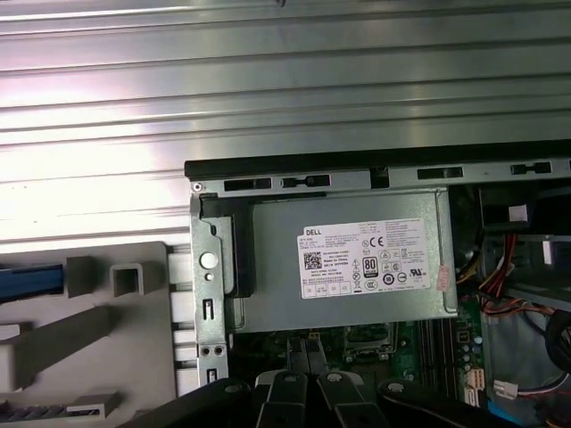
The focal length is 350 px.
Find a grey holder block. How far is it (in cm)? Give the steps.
Pixel: (144, 278)
Edges: (111, 280), (163, 277)
Apparent size = √((163 - 111)² + (280 - 277)²) = 52 px
Real size ≈ 5.3 cm
Distance = focal length × real size / apparent size = 350 × 5.3 / 52 = 35.7 cm
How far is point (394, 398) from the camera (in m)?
0.10
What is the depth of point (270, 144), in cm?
37.6
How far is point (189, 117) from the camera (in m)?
0.38
